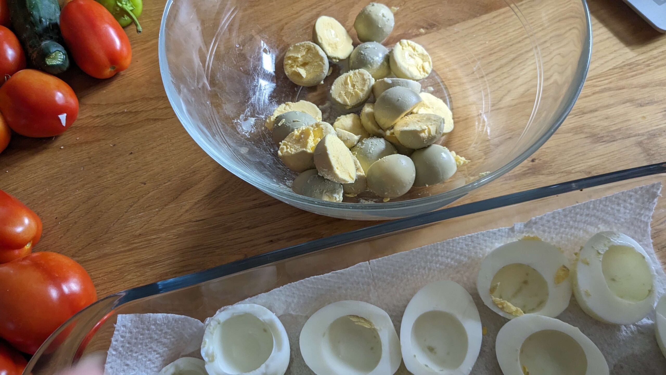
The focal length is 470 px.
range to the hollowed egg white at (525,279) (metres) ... 0.243
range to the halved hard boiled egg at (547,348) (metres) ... 0.235
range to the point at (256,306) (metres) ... 0.235
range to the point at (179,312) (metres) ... 0.237
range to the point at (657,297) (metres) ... 0.234
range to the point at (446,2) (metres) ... 0.322
